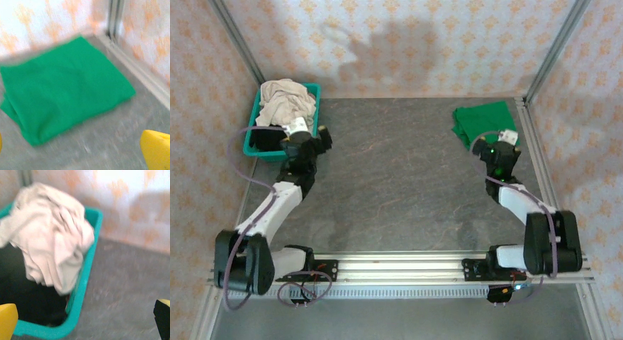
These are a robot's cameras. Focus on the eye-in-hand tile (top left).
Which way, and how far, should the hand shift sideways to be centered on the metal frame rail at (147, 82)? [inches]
Right: 6.8 inches.
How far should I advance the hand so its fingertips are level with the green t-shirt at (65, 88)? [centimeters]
Approximately 17.0 centimeters.
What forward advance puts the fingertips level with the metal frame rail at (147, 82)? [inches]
Approximately 8.4 inches.
